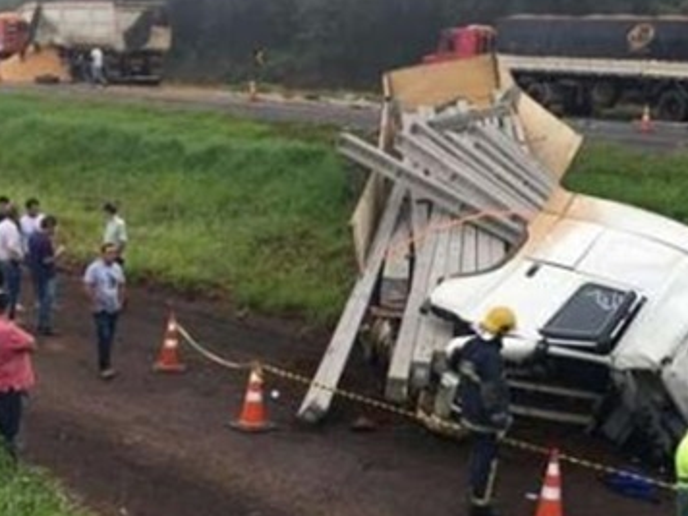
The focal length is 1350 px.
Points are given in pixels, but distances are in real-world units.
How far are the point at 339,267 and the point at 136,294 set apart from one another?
297cm

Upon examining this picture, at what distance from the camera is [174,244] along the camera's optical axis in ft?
72.4

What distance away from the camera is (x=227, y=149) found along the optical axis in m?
26.6

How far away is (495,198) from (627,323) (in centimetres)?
297

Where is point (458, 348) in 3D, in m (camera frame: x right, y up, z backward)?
(0.97, -0.77, -11.35)

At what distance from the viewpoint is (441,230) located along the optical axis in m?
13.9

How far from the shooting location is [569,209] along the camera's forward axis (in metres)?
13.8

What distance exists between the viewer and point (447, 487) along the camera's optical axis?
11345mm

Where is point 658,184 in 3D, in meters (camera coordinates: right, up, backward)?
(4.84, 1.14, -20.52)

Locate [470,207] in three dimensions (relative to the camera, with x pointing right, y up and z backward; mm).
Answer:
(1310, 521, -13903)

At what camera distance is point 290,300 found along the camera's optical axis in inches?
724

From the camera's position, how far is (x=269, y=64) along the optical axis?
57144 mm

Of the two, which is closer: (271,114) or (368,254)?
(368,254)

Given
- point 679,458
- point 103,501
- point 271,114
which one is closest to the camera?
point 679,458

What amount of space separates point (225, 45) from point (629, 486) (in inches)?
2071

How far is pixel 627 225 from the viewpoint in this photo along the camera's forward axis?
511 inches

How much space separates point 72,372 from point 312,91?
3731 centimetres

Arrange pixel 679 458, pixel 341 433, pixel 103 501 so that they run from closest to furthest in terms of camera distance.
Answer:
pixel 679 458 < pixel 103 501 < pixel 341 433

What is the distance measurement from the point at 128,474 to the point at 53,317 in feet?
21.4

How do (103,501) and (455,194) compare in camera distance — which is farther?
(455,194)

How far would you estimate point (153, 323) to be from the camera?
698 inches

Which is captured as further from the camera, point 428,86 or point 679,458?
point 428,86

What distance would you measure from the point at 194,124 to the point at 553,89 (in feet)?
39.9
